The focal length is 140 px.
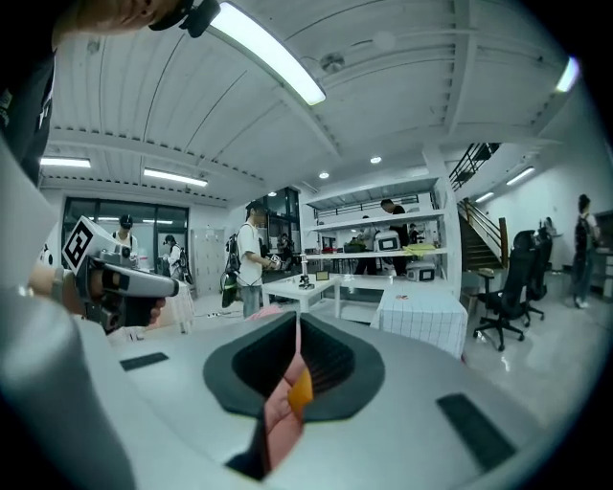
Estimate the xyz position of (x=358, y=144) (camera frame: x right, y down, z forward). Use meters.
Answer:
(1.009, -1.732, 2.094)

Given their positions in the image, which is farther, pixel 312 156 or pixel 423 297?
pixel 312 156

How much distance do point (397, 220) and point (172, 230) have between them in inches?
192.80

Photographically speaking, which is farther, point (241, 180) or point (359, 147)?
point (241, 180)

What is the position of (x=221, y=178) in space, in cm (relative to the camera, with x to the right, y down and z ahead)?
(-170.8, -144.7, 277.8)

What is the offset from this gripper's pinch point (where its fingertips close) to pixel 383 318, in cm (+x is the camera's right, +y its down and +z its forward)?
(60.0, 47.1, 77.2)

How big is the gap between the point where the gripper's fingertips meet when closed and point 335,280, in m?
1.640

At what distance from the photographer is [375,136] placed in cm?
186.4

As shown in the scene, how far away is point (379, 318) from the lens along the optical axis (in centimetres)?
89.2

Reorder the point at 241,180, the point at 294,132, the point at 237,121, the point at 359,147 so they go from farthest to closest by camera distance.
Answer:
the point at 241,180 > the point at 359,147 > the point at 294,132 > the point at 237,121

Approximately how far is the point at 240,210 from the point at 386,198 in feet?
13.628

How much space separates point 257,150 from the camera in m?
2.162

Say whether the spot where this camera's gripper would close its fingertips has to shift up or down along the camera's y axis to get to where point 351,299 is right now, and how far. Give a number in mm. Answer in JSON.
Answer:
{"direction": "down", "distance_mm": 876}

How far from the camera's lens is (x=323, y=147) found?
2211mm

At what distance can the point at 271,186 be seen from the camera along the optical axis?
319.9 centimetres

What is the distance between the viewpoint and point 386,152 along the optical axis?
203.8 centimetres

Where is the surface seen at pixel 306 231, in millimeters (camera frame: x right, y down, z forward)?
(88, -200, 2134)

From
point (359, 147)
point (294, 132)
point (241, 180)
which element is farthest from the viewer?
point (241, 180)

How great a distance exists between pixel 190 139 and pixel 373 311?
3681 millimetres

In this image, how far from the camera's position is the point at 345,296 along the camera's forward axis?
2.367m

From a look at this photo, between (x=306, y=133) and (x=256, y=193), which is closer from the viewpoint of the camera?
(x=306, y=133)

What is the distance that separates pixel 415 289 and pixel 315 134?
7.940 feet

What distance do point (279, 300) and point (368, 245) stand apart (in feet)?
6.435

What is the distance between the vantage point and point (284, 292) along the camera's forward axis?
125.8cm

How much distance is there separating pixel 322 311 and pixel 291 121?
8.975 ft

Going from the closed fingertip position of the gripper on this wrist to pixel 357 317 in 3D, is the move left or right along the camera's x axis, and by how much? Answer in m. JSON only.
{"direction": "right", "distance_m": 0.767}

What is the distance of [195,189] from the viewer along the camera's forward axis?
310.8 cm
